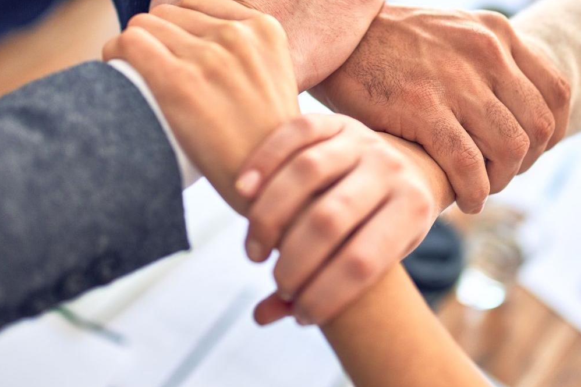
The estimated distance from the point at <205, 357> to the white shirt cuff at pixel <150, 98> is 14.5 in.
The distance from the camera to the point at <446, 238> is 41.4 in.
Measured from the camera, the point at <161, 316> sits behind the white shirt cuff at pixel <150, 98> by 12.2 in.
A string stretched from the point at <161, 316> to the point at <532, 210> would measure 18.0 in.
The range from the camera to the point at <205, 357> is 38.9 in.
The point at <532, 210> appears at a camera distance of 47.6 in.
